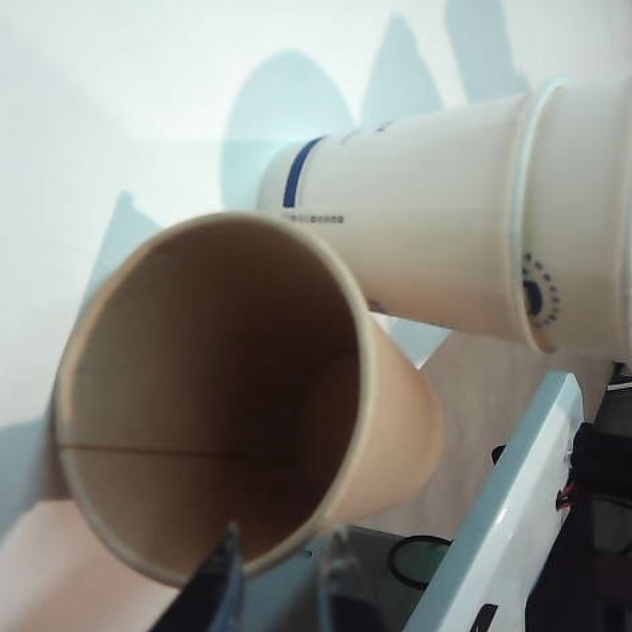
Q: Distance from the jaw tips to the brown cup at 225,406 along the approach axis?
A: 76 millimetres.
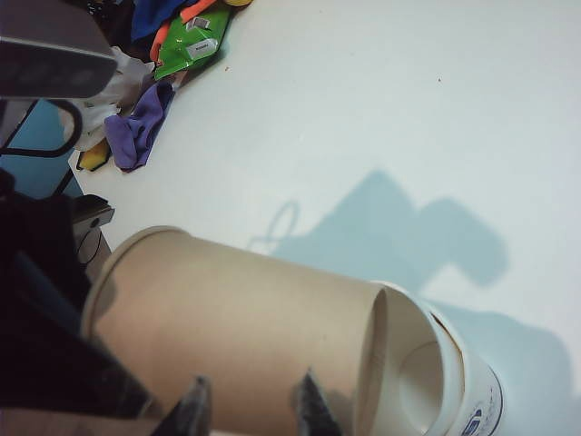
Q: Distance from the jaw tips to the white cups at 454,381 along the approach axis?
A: 44 millimetres.
